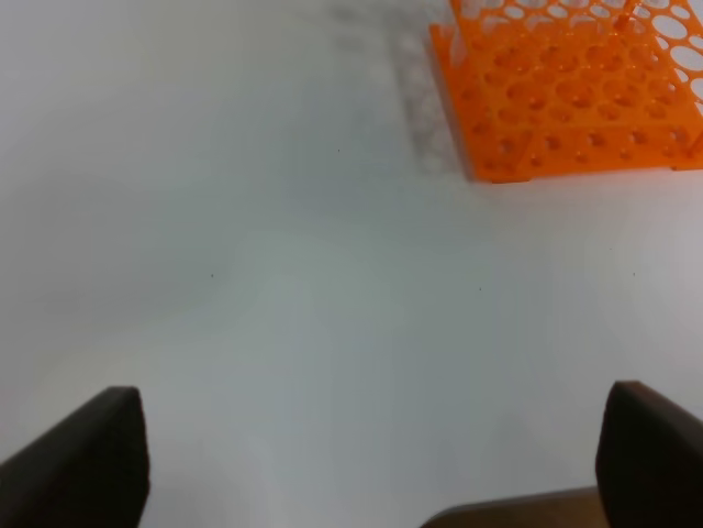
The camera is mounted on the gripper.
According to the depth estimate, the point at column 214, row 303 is 36.6 centimetres from the camera.
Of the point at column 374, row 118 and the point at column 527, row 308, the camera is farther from the point at column 374, row 118.
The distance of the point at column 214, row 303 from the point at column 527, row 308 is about 18.0 centimetres.
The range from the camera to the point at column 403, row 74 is 50.1 centimetres.
